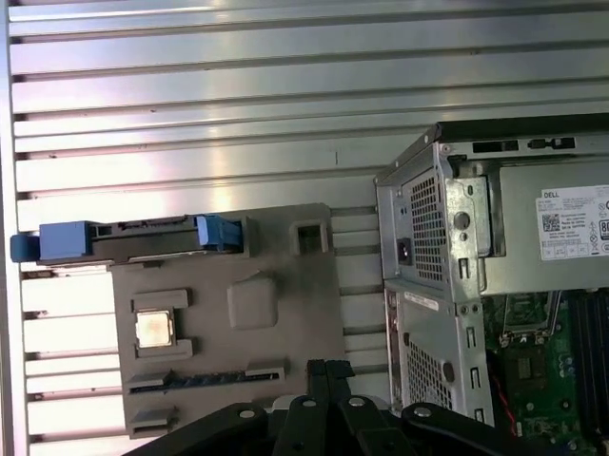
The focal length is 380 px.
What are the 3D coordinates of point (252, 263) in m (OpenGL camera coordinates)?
(-0.049, -0.029, -0.368)

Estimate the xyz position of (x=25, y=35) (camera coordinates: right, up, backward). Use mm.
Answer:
(-283, 202, -380)

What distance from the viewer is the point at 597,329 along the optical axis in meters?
0.36

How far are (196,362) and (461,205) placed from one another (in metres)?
0.28

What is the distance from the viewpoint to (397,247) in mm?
353

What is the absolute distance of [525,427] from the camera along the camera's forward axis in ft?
1.18

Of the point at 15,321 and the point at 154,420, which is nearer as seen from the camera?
the point at 154,420

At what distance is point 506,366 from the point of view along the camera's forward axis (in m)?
0.36

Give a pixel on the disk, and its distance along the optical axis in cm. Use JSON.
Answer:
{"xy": [144, 240], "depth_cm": 22.0}

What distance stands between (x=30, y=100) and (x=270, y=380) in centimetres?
36.6

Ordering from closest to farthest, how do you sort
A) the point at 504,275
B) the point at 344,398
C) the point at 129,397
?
the point at 344,398 < the point at 504,275 < the point at 129,397

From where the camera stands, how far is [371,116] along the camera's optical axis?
15.12 inches

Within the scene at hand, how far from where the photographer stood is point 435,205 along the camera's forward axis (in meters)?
0.26

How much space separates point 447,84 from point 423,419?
1.213 feet

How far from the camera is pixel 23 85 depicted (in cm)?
37.8

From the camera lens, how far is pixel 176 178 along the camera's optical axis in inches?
14.85

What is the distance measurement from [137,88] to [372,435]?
0.40 m

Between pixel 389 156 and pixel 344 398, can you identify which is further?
pixel 389 156
